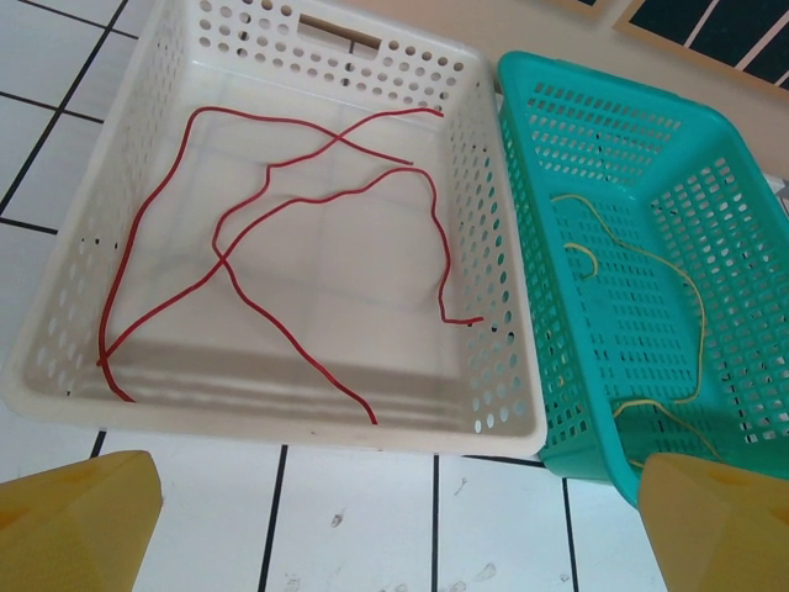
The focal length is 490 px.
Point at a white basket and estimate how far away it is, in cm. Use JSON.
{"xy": [347, 270], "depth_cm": 36.3}
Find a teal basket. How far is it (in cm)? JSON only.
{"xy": [667, 172], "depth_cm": 49.2}
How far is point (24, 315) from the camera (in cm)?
27.9
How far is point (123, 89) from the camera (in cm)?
27.8
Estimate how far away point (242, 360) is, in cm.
30.7
